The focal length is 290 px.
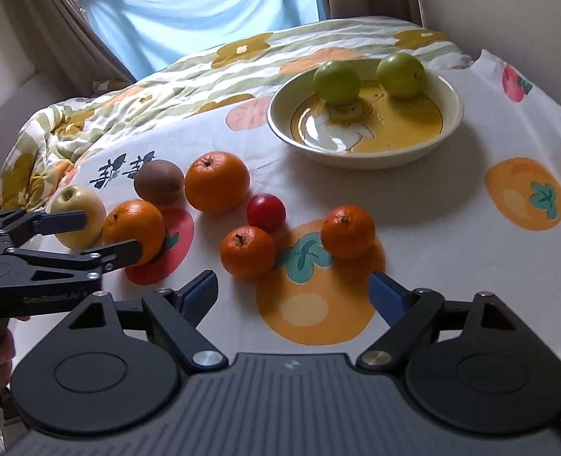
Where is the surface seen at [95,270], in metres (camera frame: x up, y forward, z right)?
(-0.028, 0.148, -0.113)

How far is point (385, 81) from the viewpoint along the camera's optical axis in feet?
0.891

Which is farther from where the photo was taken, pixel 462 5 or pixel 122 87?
pixel 122 87

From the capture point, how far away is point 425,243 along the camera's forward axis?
0.189 m

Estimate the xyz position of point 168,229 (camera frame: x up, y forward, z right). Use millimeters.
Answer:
(-3, 264, -108)

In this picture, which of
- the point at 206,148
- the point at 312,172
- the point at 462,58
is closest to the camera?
the point at 312,172

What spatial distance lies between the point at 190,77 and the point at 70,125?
650 millimetres

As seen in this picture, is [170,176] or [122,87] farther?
[122,87]

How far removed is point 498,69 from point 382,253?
0.328m

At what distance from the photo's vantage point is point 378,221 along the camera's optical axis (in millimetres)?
211

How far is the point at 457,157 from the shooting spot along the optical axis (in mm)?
225

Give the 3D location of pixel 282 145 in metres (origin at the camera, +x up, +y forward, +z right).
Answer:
(0.086, 0.294, 0.002)

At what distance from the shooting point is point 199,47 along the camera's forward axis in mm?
1381

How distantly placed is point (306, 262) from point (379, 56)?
849 mm

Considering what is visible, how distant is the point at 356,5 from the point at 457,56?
805 millimetres

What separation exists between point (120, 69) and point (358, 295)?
73.88 inches

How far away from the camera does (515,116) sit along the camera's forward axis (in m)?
0.231

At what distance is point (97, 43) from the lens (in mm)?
1176

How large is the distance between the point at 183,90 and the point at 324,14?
2.887ft

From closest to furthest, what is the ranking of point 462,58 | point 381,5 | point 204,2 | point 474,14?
point 462,58 → point 474,14 → point 381,5 → point 204,2

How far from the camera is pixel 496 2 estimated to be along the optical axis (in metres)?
0.511

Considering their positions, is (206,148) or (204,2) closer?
(206,148)

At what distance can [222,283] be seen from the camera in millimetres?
215
